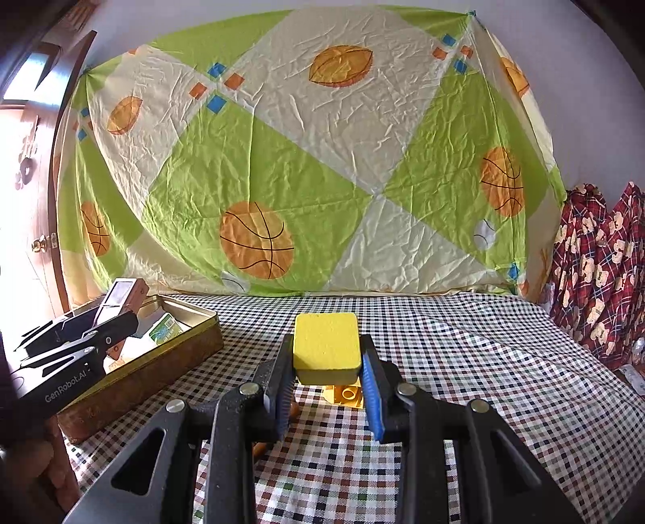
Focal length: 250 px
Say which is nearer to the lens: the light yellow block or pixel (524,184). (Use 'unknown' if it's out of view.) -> The light yellow block.
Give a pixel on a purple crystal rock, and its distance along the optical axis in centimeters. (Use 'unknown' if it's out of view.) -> unknown
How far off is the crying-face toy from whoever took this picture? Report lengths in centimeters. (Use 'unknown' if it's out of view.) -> unknown
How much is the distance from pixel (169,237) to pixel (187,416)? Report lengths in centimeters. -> 53.6cm.
